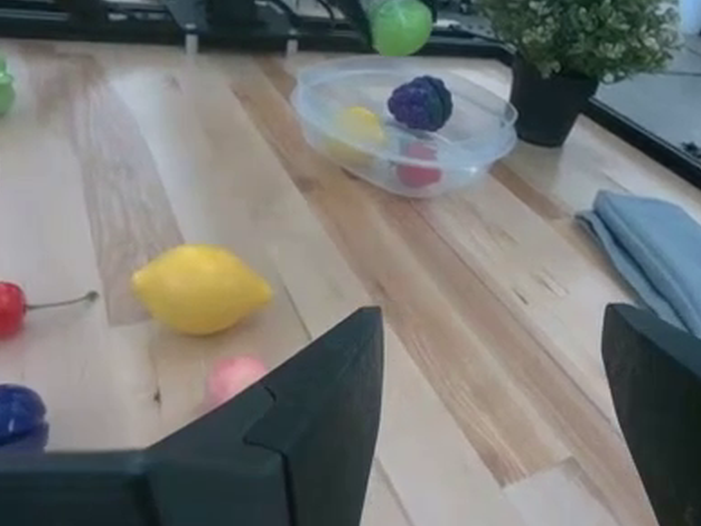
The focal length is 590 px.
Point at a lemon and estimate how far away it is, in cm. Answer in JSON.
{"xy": [203, 291], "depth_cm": 26.7}
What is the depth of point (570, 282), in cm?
40.0
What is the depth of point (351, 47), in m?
0.71
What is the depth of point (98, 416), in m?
0.24
